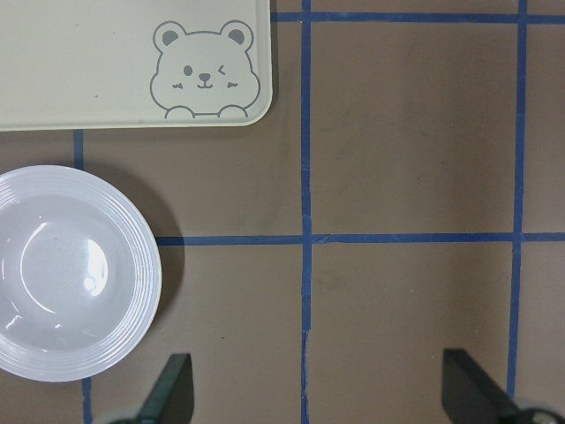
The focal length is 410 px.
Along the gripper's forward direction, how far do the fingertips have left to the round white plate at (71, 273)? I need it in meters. 0.285 m forward.
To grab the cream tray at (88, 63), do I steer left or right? left
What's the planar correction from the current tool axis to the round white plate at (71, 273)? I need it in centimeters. It's 24.6 cm to the left and 4.1 cm down.
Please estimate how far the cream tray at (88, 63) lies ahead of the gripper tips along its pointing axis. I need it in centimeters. Still 29.4 cm.
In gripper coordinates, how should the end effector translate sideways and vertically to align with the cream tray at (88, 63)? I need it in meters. The sideways and vertical offset from the gripper's axis to the cream tray at (88, 63) is 0.220 m to the left and 0.184 m up.
